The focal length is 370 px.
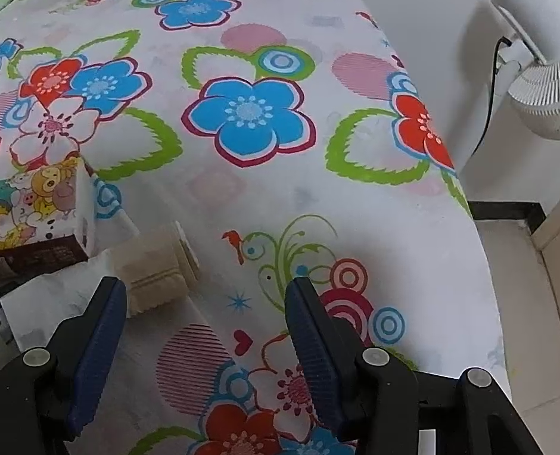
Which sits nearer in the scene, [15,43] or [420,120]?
[420,120]

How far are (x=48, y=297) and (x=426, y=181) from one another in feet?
0.647

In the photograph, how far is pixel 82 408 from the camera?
2.65 inches

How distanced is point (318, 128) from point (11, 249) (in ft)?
0.587

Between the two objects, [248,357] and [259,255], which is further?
[259,255]

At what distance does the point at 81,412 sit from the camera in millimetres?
66

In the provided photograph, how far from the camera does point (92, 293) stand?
0.127 m

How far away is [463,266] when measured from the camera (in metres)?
0.171

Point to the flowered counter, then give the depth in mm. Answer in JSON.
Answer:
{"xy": [255, 166], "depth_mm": 195}

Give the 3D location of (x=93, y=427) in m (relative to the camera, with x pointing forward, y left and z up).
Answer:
(0.115, 0.068, -0.081)

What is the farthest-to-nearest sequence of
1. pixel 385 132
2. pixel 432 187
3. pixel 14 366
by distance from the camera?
pixel 385 132 → pixel 432 187 → pixel 14 366

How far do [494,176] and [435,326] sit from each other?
99.3 cm

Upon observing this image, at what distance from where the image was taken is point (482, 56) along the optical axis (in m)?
0.611

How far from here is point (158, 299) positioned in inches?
5.47

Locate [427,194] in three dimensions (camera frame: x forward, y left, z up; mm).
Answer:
(194, -84, 17)

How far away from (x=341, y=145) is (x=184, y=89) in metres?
0.112

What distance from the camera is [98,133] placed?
0.201 m

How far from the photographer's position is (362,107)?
231 mm
